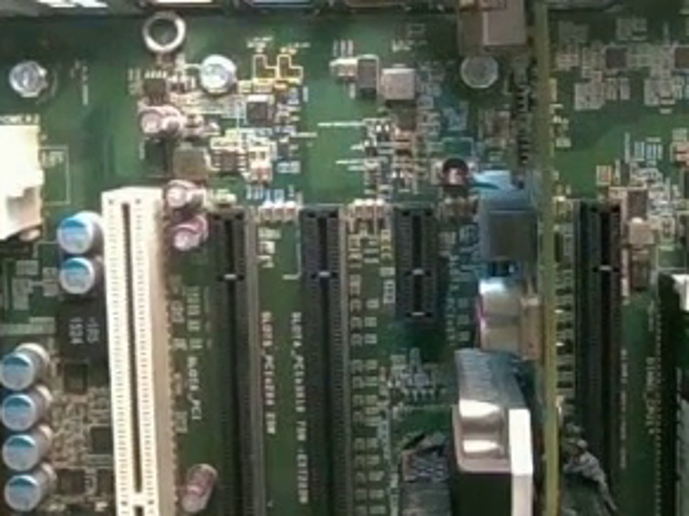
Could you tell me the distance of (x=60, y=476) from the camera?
224 mm

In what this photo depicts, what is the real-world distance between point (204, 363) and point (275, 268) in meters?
0.027

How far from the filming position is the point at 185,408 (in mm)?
220

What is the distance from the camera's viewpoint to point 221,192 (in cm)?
21.3

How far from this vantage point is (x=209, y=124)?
0.694 feet

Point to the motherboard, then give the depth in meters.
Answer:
(287, 121), 0.210 meters

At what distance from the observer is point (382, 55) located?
207mm

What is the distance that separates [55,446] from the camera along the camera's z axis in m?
0.223

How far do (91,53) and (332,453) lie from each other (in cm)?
10.5

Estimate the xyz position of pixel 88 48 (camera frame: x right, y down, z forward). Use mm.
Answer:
(-56, -47, 211)

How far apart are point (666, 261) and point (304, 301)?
3.27 inches

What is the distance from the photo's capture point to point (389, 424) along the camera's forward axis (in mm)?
218

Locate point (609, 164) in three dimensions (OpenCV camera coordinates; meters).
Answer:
(0.060, -0.021, 0.206)

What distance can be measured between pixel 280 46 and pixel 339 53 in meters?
0.013

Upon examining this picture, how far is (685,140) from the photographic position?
0.204m
